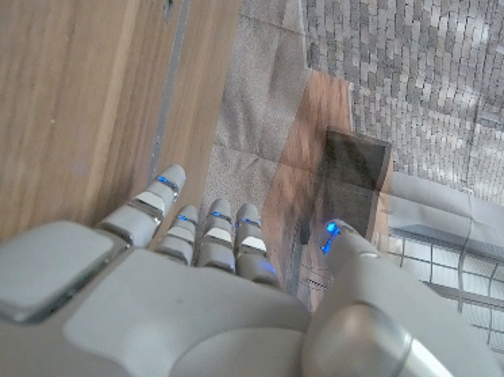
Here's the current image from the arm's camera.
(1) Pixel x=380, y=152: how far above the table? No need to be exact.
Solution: It's 0.29 m up.
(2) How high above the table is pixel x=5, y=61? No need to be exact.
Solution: It's 0.00 m up.
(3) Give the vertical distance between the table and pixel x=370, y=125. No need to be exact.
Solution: Its height is 0.27 m.
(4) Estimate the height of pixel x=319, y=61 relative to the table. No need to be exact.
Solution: Its height is 0.15 m.
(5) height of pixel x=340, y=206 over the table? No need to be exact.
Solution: It's 0.24 m up.
